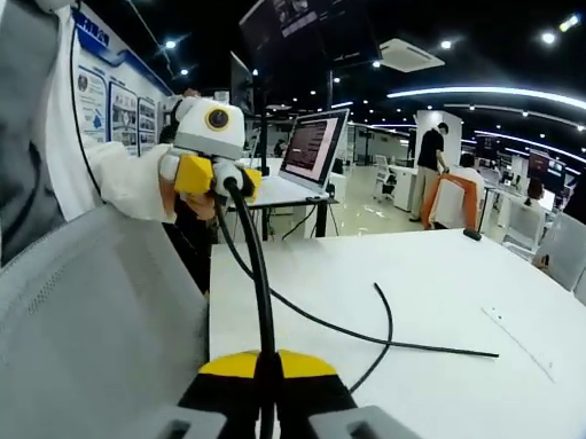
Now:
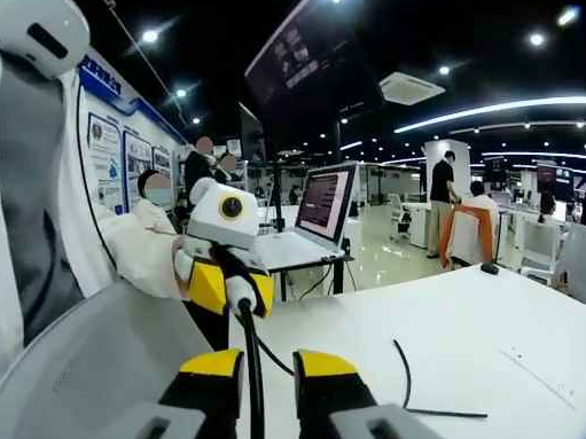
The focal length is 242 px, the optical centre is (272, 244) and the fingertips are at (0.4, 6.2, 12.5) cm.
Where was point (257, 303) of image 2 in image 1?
[243, 185]
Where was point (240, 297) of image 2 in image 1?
[226, 175]
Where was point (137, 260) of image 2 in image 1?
[121, 183]
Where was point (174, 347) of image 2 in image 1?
[156, 276]
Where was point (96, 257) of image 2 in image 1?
[81, 184]
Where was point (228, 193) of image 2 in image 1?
[215, 105]
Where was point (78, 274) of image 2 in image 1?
[61, 200]
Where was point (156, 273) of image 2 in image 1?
[140, 194]
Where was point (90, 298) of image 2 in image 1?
[71, 221]
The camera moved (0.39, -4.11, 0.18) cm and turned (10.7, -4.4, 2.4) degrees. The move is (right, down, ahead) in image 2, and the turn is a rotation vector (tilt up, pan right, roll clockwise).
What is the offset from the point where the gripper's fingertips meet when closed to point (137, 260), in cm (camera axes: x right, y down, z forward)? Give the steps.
Same point in image 1: (121, 183)
Lens distortion: too large to triangulate
Depth by eye ~ 28.5 cm
Right of the camera ~ -18.0 cm
Down from the camera ~ 2.2 cm
Offset = (right, down, depth) - fingertips = (-18.0, 2.2, 28.5) - (0.4, 6.2, 12.5) = (-18.4, -4.0, 16.0) cm
Would the fingertips close on that exact spot? no
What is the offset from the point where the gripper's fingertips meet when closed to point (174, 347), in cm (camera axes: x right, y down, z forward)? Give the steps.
Same point in image 1: (156, 276)
Lens distortion: too large to triangulate
Depth by eye ~ 32.3 cm
Right of the camera ~ -14.9 cm
Down from the camera ~ 15.8 cm
Offset = (right, down, depth) - fingertips = (-14.9, 15.8, 32.3) - (0.4, 6.2, 12.5) = (-15.3, 9.6, 19.8) cm
Would the fingertips close on that exact spot? no
